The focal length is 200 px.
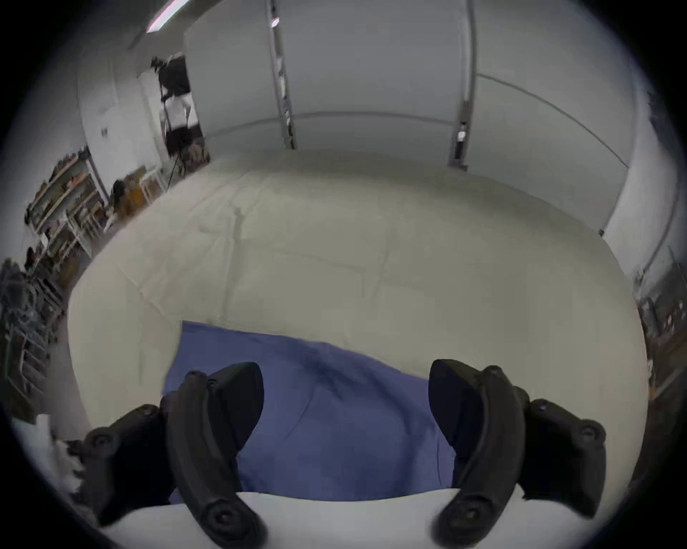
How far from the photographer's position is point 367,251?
0.312 m

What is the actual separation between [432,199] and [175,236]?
2.065ft

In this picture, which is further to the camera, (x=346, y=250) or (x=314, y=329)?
(x=346, y=250)

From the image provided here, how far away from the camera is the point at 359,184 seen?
0.472 metres

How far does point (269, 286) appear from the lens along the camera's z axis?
277 millimetres

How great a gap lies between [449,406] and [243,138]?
5.913 ft

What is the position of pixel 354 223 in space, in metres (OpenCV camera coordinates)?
(0.020, -0.094, 0.362)

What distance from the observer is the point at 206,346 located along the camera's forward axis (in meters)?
0.217

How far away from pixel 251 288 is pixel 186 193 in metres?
0.623

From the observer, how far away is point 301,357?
8.05 inches

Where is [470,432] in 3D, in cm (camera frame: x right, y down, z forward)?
(4.9, 6.0, 5.2)

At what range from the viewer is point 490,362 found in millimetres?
186

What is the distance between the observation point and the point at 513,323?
21.3 cm

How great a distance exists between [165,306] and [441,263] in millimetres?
462

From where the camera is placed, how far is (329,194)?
44.1 cm

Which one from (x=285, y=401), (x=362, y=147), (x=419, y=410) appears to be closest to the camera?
(x=419, y=410)

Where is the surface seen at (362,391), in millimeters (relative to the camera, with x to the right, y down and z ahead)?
(19, 114, 178)

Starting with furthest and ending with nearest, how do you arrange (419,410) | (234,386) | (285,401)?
(285,401)
(419,410)
(234,386)

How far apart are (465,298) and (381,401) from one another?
0.177 meters

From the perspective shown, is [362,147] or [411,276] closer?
[411,276]

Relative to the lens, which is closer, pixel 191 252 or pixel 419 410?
pixel 419 410

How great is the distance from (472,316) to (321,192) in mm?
401

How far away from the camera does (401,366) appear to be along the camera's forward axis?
0.198 meters
